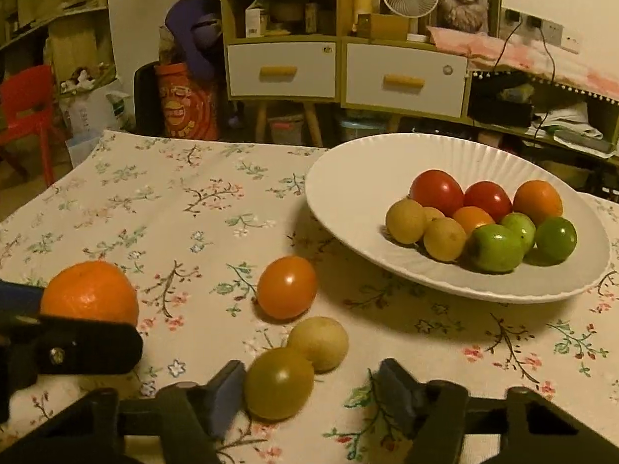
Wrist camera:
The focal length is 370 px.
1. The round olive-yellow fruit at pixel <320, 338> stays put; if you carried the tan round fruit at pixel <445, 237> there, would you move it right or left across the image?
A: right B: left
B
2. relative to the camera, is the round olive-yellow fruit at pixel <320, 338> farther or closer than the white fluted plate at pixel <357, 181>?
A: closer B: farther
A
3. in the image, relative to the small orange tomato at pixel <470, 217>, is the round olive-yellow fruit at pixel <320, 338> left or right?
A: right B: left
B
